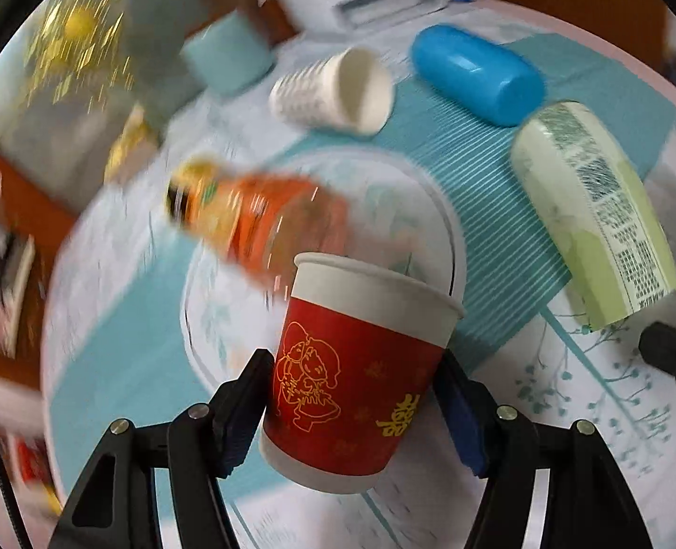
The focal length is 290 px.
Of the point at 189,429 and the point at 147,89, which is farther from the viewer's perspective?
the point at 147,89

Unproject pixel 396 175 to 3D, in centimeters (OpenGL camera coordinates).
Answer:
(3.9, 6.7, -18.6)

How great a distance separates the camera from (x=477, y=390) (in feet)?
0.268

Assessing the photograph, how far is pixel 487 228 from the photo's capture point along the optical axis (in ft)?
0.489

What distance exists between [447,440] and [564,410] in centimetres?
6.1

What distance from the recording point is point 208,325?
186 mm

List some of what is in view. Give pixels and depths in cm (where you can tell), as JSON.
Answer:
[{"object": "green bottle", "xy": [596, 211]}, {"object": "red paper cup", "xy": [351, 386], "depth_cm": 8.0}, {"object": "blue tumbler", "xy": [478, 79], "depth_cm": 14.7}, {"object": "orange juice bottle", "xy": [252, 216], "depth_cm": 12.7}, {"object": "checked paper cup", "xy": [337, 93], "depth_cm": 16.9}]

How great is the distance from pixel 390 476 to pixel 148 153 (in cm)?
50.3

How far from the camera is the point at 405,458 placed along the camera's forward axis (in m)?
0.114

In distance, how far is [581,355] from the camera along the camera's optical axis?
102 millimetres

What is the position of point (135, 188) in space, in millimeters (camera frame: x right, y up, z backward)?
(-312, 134, -355)

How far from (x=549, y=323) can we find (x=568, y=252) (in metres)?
0.038

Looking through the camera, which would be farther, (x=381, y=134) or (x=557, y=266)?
(x=381, y=134)

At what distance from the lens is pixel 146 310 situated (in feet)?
0.722

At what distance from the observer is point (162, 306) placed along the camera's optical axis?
21.3cm

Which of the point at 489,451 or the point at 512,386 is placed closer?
the point at 489,451

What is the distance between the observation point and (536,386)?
0.349 ft

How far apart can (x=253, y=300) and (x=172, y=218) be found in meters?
0.085
